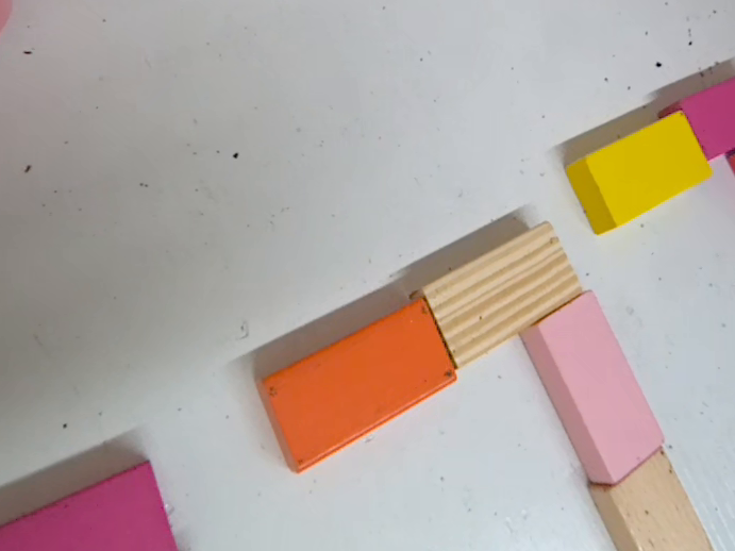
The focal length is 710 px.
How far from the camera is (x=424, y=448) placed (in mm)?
250

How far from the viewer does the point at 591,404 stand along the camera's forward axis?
10.04 inches

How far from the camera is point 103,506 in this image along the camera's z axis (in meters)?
0.207

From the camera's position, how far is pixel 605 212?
0.276 meters

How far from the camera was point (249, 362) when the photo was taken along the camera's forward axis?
23.9 centimetres

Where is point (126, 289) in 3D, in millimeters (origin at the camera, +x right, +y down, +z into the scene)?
(-74, 3, 233)

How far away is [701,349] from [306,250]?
0.171 m

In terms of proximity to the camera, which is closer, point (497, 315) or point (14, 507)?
point (14, 507)

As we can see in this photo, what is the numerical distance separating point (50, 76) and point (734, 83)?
282 mm

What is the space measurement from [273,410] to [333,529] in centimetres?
4.3

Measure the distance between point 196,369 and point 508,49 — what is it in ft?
0.569

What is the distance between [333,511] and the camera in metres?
0.238

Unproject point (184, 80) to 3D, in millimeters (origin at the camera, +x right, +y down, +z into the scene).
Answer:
(-62, -64, 250)

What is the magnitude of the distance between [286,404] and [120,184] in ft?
0.282

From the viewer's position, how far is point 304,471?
0.238 metres

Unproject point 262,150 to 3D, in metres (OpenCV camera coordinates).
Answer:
(-0.036, -0.042, 0.254)

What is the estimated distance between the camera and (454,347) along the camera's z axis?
0.803ft

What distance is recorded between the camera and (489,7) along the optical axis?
0.963ft

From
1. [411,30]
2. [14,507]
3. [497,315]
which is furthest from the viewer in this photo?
[411,30]

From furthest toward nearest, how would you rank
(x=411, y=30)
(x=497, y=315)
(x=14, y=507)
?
(x=411, y=30) > (x=497, y=315) > (x=14, y=507)

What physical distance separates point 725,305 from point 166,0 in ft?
0.837

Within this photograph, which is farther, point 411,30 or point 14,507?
point 411,30
